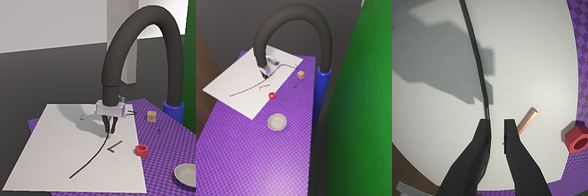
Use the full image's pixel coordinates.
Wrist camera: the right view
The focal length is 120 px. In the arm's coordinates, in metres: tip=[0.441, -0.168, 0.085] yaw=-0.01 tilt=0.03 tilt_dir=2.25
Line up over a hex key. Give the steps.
Hex key: pixel (527, 121)
Spot straight below the gripper: (498, 108)
Error right in the image ≈ 0.033 m
Error up in the image ≈ -0.014 m
Image right, in the arm's axes = (cos(yaw), sin(yaw)) = (cos(-0.01), sin(-0.01)) = (1.000, -0.010)
Image up, in the arm's axes = (-sin(yaw), cos(yaw)) = (0.010, 1.000)
Move = error right · image right + error up · image up = 0.033 · (1.000, -0.010) + (-0.014) · (0.010, 1.000) = (0.033, -0.014) m
New position = tip + move = (0.441, -0.168) + (0.033, -0.014) = (0.474, -0.182) m
Distance to move = √(0.033² + (-0.014)²) = 0.036 m
Lined up before moving (within 0.02 m)? 0.036 ≥ 0.02, so no
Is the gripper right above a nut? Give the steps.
Nut: pixel (575, 136)
Spot straight below the gripper: (498, 108)
Error right in the image ≈ 0.104 m
Error up in the image ≈ -0.036 m
Image right, in the arm's axes = (cos(yaw), sin(yaw)) = (cos(-0.01), sin(-0.01)) = (1.000, -0.010)
Image up, in the arm's axes = (-sin(yaw), cos(yaw)) = (0.010, 1.000)
Move = error right · image right + error up · image up = 0.104 · (1.000, -0.010) + (-0.036) · (0.010, 1.000) = (0.104, -0.037) m
New position = tip + move = (0.441, -0.168) + (0.104, -0.037) = (0.545, -0.205) m
Distance to move = √(0.104² + (-0.037)²) = 0.110 m
Lined up (within 0.02 m)? 0.110 ≥ 0.02, so no
